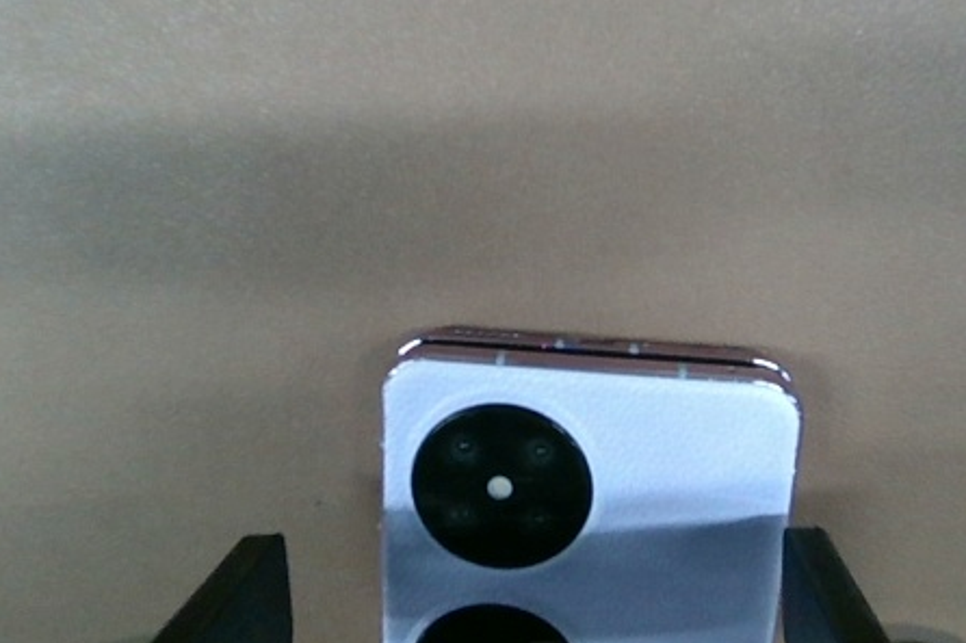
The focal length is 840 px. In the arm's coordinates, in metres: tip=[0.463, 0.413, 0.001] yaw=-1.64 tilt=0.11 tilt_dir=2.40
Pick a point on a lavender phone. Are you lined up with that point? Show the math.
Lavender phone: at (583, 559)
Where the gripper would land: (537, 546)
Offset right in the picture ≈ 0.011 m
Offset up in the picture ≈ 0.005 m
Picture right, in the arm's axes = (cos(yaw), sin(yaw)) = (cos(-1.64), sin(-1.64)) = (-0.069, -0.998)
Picture up, in the arm's axes = (-sin(yaw), cos(yaw)) = (0.998, -0.069)
Move = offset right × picture right + offset up × picture up = 0.011 × (-0.069, -0.998) + 0.005 × (0.998, -0.069) = (0.004, -0.011) m
New position = tip + move = (0.463, 0.413) + (0.004, -0.011) = (0.467, 0.402) m
Distance to move = √(0.004² + (-0.011)²) = 0.012 m
Lined up (within 0.02 m)? 0.012 < 0.02, so yes
